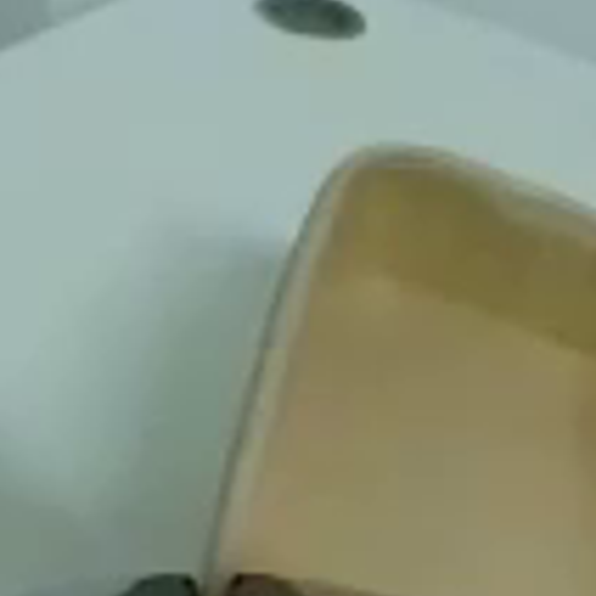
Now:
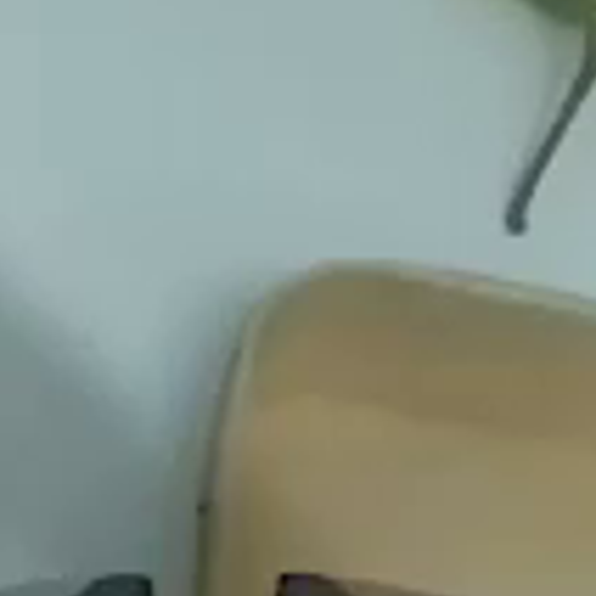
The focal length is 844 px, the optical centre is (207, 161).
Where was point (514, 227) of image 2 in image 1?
out of view
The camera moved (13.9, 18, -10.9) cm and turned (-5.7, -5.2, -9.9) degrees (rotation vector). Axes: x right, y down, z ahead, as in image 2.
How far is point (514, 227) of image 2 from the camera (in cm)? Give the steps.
Match in image 1: out of view, so can't triangulate
Depth: about 26.8 cm
